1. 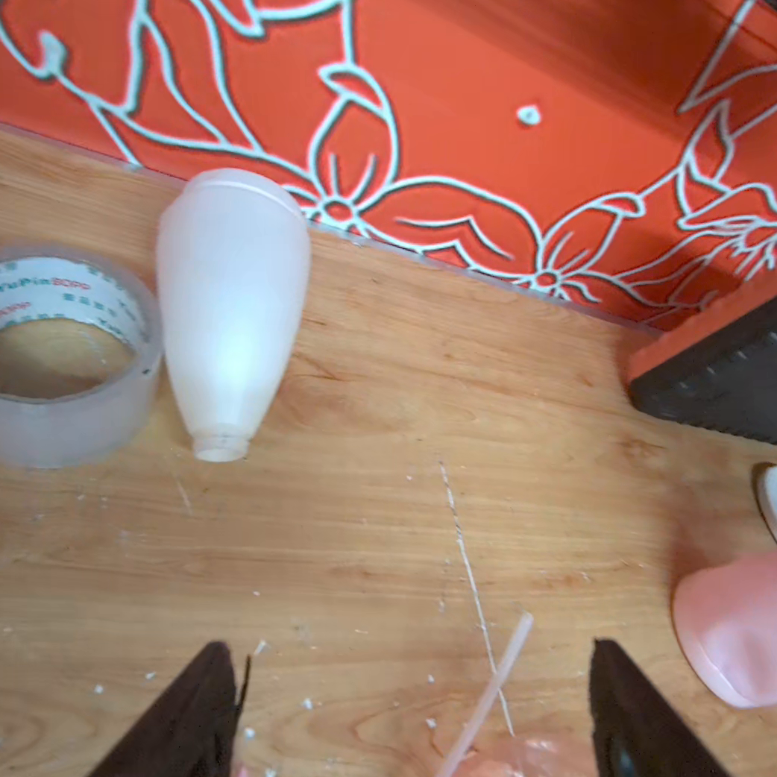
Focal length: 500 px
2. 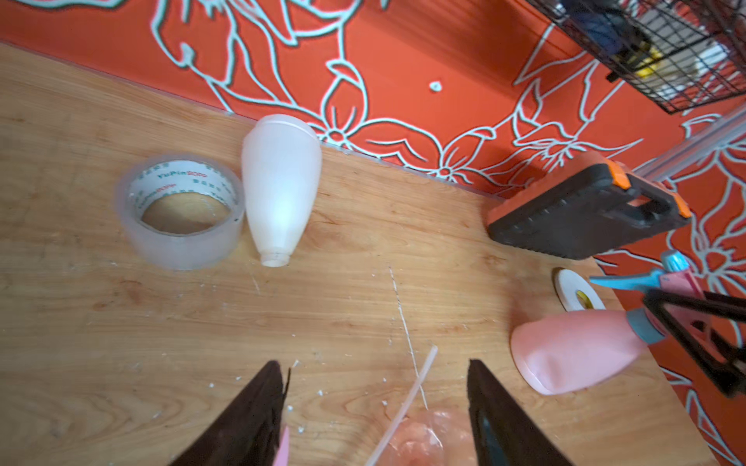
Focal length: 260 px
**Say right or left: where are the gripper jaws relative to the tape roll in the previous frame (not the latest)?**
right

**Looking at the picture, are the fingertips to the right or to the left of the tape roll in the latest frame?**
right

